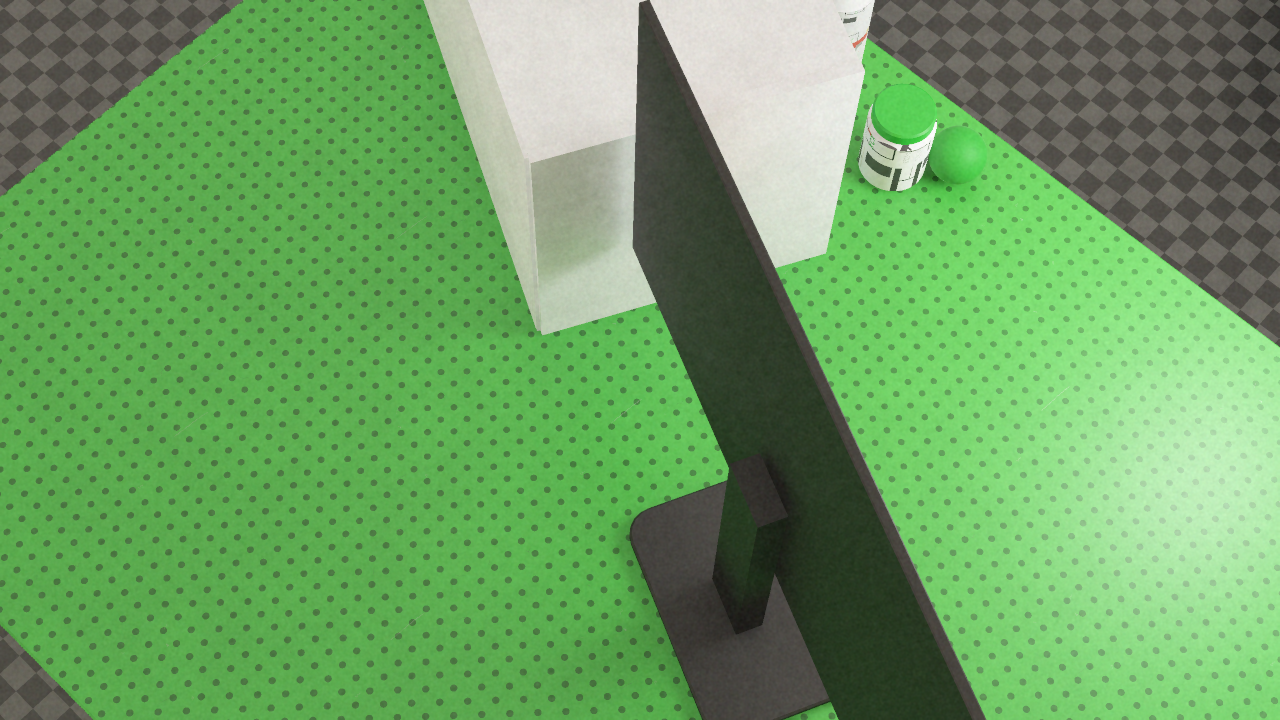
[request] Which would the camera see as farther away: the jar @ (898, 137) or the monitor @ (785, 474)?
[reply] The jar
[request] Depth to the ball @ (958, 155), please. Answer in metres.
[reply] 1.87 m
[request] What's the spatial distance between pixel (820, 21) and the ball @ (958, 155)? Answer in metres.
[reply] 0.31 m
